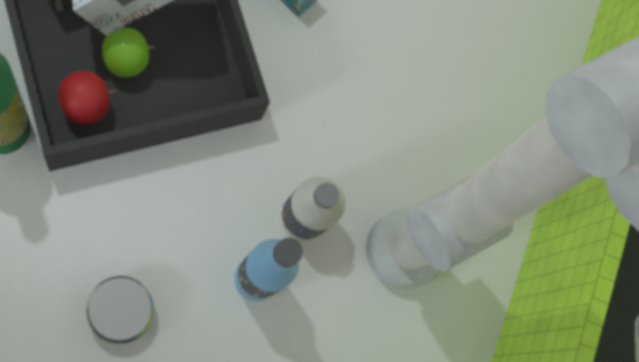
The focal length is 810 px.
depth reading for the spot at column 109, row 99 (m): 1.093
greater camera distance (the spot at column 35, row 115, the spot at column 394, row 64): spot at column 394, row 64
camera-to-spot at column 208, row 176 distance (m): 1.101
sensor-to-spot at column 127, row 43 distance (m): 1.049
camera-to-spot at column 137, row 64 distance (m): 1.062
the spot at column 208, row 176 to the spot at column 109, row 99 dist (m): 0.172
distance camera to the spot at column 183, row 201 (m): 1.084
